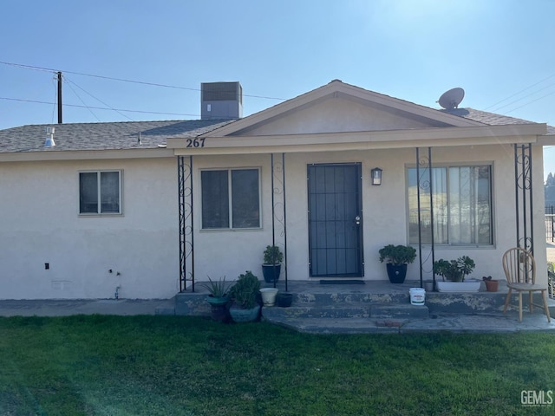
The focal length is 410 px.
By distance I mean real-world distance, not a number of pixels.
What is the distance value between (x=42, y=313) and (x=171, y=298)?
7.08 feet

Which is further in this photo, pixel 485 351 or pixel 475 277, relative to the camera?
pixel 475 277

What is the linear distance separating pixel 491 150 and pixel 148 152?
6.19 m

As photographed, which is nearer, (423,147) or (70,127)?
(423,147)

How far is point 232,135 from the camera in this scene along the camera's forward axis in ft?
23.1

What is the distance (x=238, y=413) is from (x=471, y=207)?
582cm

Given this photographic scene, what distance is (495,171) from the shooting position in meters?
7.29

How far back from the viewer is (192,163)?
23.5ft

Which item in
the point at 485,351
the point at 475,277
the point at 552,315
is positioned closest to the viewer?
the point at 485,351

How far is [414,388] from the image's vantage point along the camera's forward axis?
389 centimetres

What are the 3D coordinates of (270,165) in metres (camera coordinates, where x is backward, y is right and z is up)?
(-7.73, -0.14, 0.81)

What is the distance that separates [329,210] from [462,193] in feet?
8.02

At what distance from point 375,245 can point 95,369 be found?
497 cm

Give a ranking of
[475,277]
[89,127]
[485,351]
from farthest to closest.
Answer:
[89,127] > [475,277] > [485,351]

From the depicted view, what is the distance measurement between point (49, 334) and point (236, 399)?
3.44 m

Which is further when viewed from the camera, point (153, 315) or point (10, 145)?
point (10, 145)

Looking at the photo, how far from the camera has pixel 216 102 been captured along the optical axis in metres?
10.9

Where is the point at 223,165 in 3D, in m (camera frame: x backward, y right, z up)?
(-7.83, -1.04, 0.82)

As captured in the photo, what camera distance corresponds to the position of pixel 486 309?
624 cm

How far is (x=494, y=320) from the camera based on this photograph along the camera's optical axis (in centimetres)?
584

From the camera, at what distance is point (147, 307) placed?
7336mm

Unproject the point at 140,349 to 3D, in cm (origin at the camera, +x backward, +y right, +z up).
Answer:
(-508, -171, -176)

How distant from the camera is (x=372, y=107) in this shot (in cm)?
738
